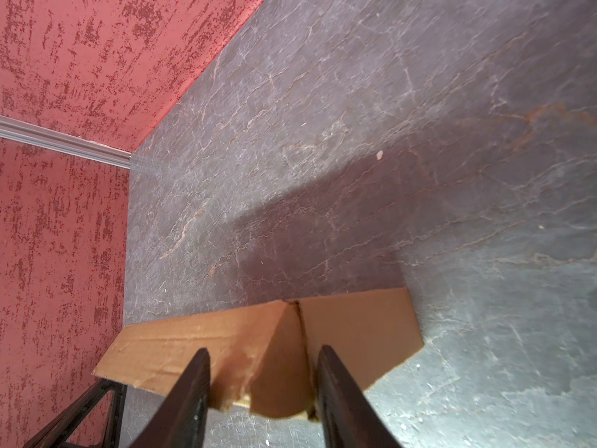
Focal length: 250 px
Straight-line range from the fingertips to the box at pixel (178, 341): 7 cm.
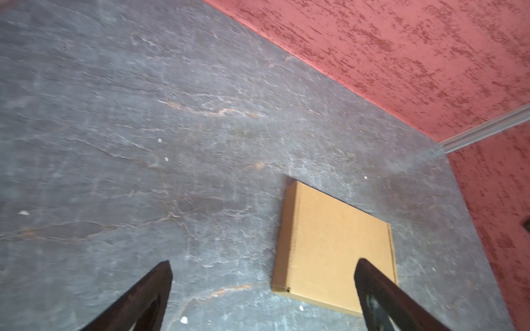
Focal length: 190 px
Straight-line range from the fingertips to the paper box at pixel (330, 246): 21 cm.
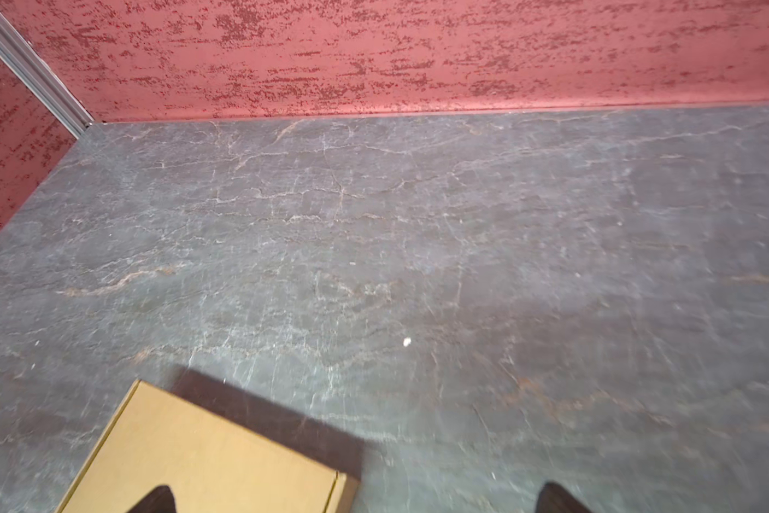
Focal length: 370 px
Straight-line range from the fingertips to the paper box at pixel (229, 500): 19 cm.
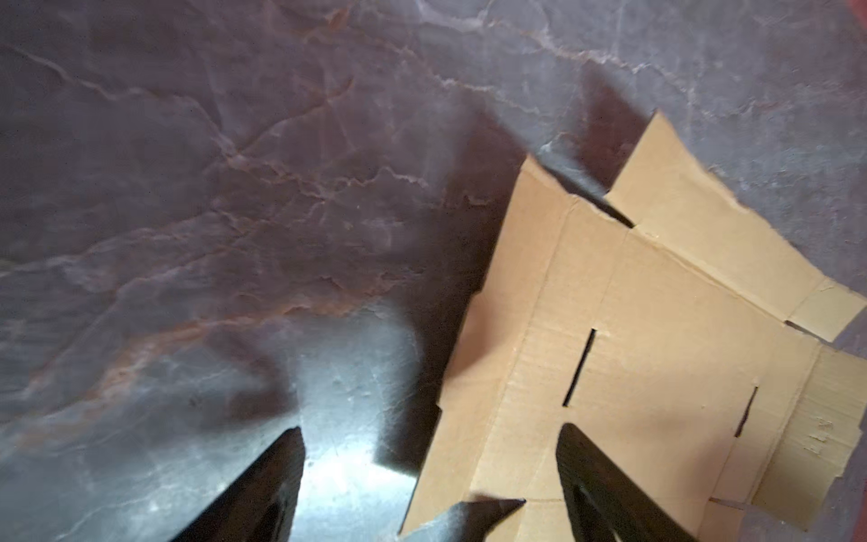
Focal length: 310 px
Straight-line range from the fingertips to the cardboard at pixel (657, 329): 15 cm.
